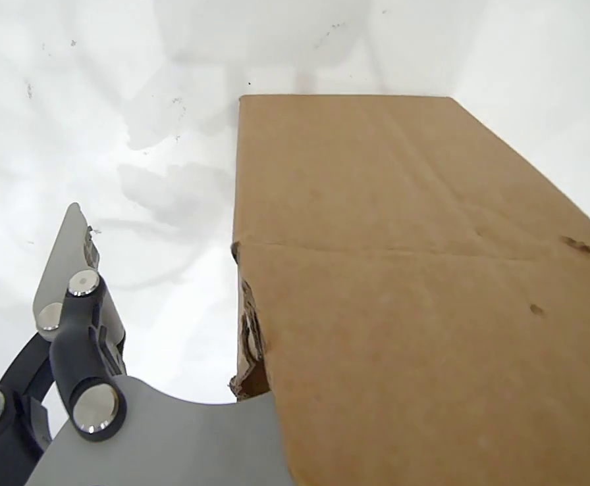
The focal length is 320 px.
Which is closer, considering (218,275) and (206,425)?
(206,425)

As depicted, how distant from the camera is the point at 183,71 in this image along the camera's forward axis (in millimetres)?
103

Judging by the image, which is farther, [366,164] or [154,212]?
[154,212]

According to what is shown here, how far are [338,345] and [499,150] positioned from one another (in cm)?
8.1

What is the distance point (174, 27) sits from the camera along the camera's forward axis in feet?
0.302

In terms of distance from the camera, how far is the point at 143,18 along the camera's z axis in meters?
0.088

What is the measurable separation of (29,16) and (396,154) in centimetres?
13.1

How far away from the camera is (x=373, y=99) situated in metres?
0.116

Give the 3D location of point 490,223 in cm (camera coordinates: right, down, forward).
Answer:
(4.4, -0.4, 8.1)

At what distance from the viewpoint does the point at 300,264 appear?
0.067 metres

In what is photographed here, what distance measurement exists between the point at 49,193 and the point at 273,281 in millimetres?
144

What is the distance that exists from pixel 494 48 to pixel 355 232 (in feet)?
0.309

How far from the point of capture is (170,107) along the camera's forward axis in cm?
11.3

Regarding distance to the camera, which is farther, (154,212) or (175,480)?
(154,212)

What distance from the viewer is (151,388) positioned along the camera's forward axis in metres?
0.062

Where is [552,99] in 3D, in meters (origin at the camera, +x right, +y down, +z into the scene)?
(0.099, -0.054, 0.128)

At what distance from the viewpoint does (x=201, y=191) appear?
14.5 centimetres

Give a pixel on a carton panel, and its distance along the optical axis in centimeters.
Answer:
(417,285), 6.8 centimeters
